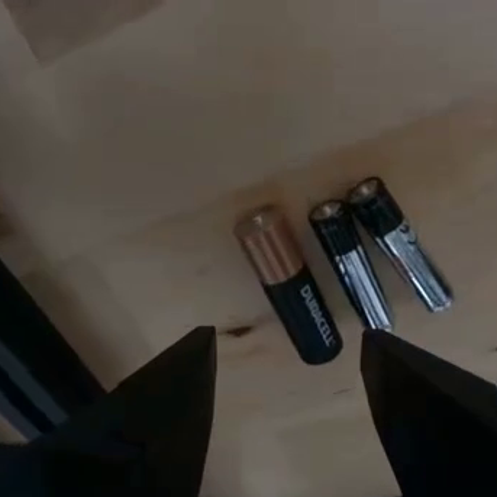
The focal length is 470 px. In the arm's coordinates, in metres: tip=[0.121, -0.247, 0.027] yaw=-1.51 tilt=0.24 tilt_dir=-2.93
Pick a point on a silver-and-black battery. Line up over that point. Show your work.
Silver-and-black battery: pixel (374, 205)
Spot straight below the gripper: (277, 288)
Offset right in the image: about 0.024 m
Offset up in the image: about 0.023 m
Image right, in the arm's axes = (cos(yaw), sin(yaw)) = (cos(-1.51), sin(-1.51)) = (0.061, -0.998)
Image up, in the arm's axes = (-sin(yaw), cos(yaw)) = (0.998, 0.061)
Move = offset right * image right + offset up * image up = 0.024 * (0.061, -0.998) + 0.023 * (0.998, 0.061) = (0.024, -0.023) m
Goal = tip + move = (0.121, -0.247) + (0.024, -0.023) = (0.145, -0.270) m
Length of the move = sqrt(0.024^2 + (-0.023)^2) = 0.033 m
Already lined up (within 0.02 m)? 0.033 >= 0.02, so no
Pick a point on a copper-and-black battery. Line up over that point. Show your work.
Copper-and-black battery: pixel (261, 231)
Spot straight below the gripper: (277, 288)
Offset right in the image: about -0.004 m
Offset up in the image: about 0.015 m
Image right, in the arm's axes = (cos(yaw), sin(yaw)) = (cos(-1.51), sin(-1.51)) = (0.061, -0.998)
Image up, in the arm's axes = (-sin(yaw), cos(yaw)) = (0.998, 0.061)
Move = offset right * image right + offset up * image up = -0.004 * (0.061, -0.998) + 0.015 * (0.998, 0.061) = (0.015, 0.005) m
Goal = tip + move = (0.121, -0.247) + (0.015, 0.005) = (0.136, -0.242) m
Length of the move = sqrt(0.015^2 + 0.005^2) = 0.016 m
Already lined up (within 0.02 m)? 0.016 < 0.02, so yes
